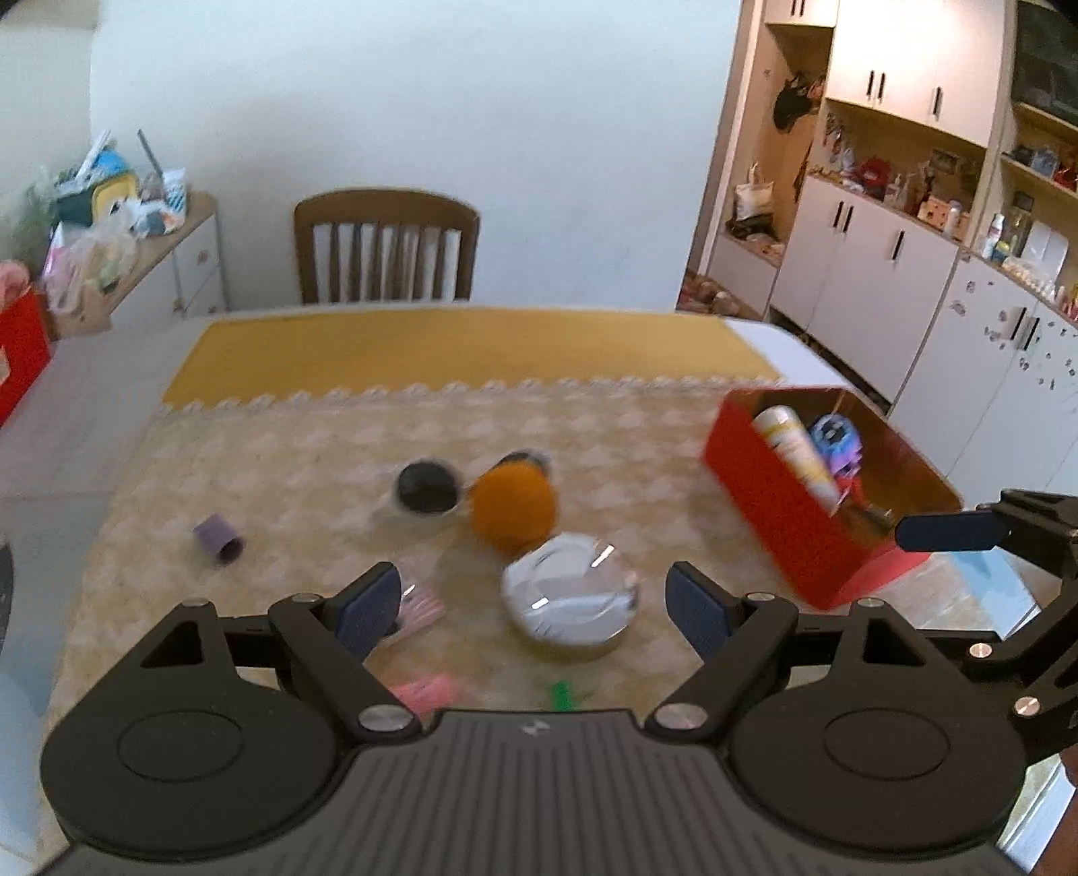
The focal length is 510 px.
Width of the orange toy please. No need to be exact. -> 5 centimetres
